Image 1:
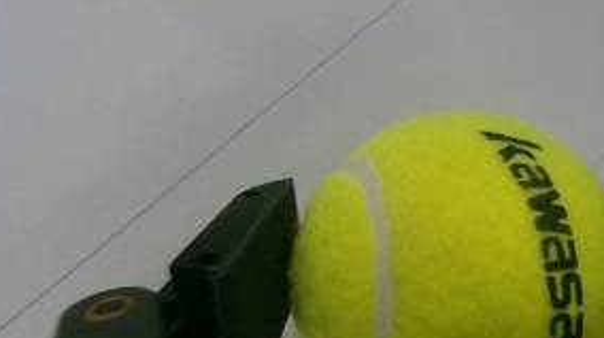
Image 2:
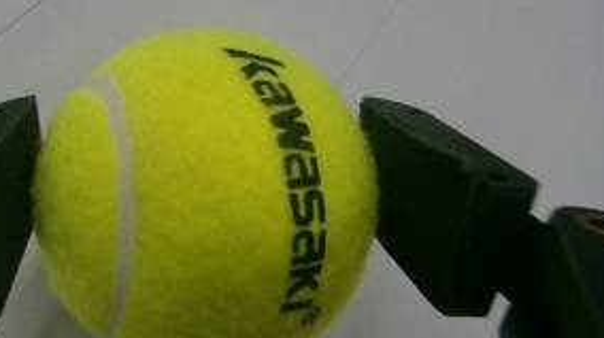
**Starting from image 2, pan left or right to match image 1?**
left

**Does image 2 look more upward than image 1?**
no

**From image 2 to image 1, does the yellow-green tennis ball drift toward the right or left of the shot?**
right

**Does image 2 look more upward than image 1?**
no

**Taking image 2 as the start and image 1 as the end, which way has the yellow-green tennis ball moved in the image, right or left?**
right

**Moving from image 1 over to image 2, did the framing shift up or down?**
down

